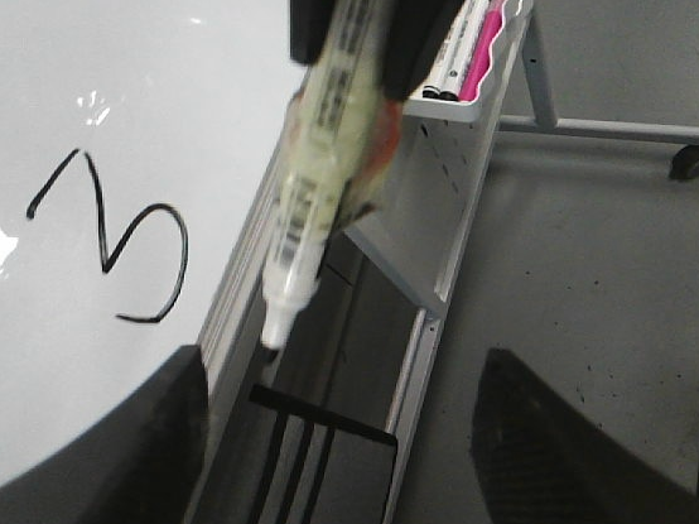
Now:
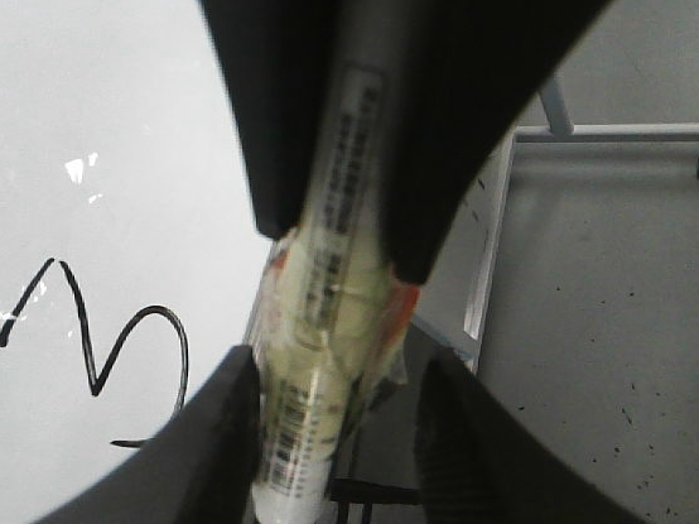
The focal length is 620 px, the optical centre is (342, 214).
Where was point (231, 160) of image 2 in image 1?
[239, 86]
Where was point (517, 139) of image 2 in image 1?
[501, 127]
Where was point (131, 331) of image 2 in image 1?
[140, 222]
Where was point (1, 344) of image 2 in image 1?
[29, 217]
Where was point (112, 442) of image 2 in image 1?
[117, 316]
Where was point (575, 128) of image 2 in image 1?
[559, 121]
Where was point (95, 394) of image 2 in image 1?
[105, 272]
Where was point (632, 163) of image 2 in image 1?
[610, 160]
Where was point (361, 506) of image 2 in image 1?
[325, 429]
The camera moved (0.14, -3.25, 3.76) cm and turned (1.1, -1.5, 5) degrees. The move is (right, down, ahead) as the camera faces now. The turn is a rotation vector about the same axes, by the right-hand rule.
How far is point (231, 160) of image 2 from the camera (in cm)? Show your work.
Match in image 1: (239, 86)
Lens distortion: small
Corrected for the turn = (239, 86) rotated by (-1.1, 1.5, -5) degrees = (246, 108)
Shift in y = 108 - 160 = -52 px
Pixels from centre = 108 - 214 = -106 px
Depth = (focal length * move down - pixels from centre * move ahead) / shift = (620 * (-3.25) - (-106) * 3.76) / (-52) = (-2015 - (-398.56)) / (-52) = -1616.44 / (-52) = 31.1 cm
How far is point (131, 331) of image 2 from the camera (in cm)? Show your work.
Match in image 1: (140, 222)
Lens distortion: small
Corrected for the turn = (140, 222) rotated by (-1.1, 1.5, -5) degrees = (160, 251)
Shift in y = 251 - 331 = -80 px
Pixels from centre = 251 - 214 = 37 px
Depth = (focal length * move down - pixels from centre * move ahead) / shift = (620 * (-3.25) - 37 * 3.76) / (-80) = (-2015 - 139.12) / (-80) = -2154.12 / (-80) = 26.9 cm
